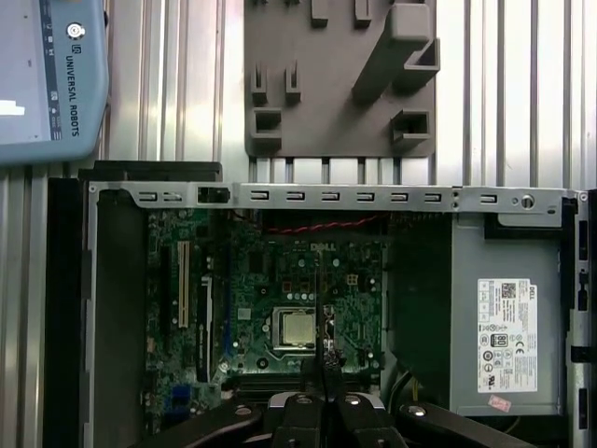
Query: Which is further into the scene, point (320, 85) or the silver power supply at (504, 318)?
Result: Point (320, 85).
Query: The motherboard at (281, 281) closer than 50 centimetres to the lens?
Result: Yes.
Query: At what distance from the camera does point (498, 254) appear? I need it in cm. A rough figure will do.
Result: About 25 centimetres.
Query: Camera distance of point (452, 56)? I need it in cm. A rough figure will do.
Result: About 41 centimetres.
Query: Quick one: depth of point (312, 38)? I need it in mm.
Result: About 398 millimetres.
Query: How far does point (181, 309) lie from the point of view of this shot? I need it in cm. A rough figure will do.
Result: About 36 centimetres.
